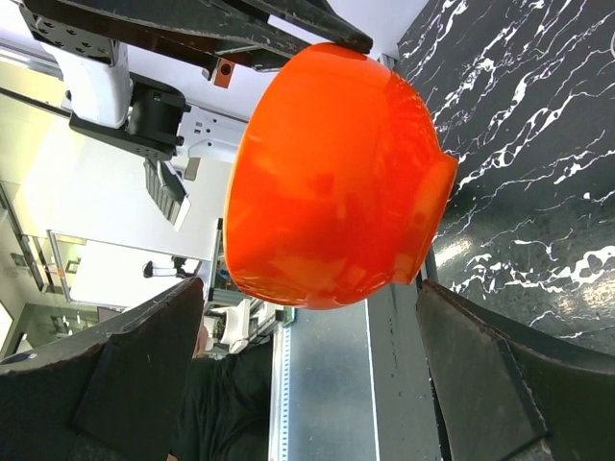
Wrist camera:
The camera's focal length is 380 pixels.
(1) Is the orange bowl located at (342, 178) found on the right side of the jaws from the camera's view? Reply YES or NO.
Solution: YES.
